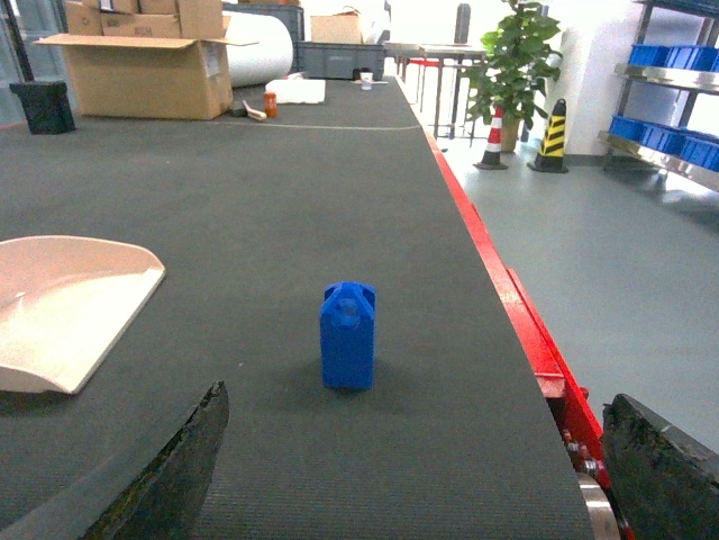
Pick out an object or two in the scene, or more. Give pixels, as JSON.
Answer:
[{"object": "potted plant", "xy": [516, 57]}]

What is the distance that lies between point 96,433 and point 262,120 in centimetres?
134.2

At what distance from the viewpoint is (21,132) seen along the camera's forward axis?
49.61 inches

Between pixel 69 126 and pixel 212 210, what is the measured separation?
2.785 ft

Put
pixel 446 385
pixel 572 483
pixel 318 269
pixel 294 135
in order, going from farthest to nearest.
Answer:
1. pixel 294 135
2. pixel 318 269
3. pixel 446 385
4. pixel 572 483

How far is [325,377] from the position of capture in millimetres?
398

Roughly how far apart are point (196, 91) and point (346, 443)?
143.8 centimetres

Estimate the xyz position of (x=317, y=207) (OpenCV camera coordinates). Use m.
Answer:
(-0.096, -0.131, 0.829)

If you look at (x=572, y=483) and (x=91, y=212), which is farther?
(x=91, y=212)

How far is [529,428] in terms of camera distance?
1.225 ft

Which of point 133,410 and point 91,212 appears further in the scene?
point 91,212

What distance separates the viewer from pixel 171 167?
40.04 inches

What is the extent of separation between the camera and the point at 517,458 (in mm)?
347

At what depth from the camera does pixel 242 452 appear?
34.4 cm

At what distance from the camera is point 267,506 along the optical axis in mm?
308

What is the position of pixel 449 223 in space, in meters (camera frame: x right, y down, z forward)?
(0.141, -0.096, 0.780)

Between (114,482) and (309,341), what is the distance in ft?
1.311

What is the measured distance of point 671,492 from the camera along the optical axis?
0.255ft
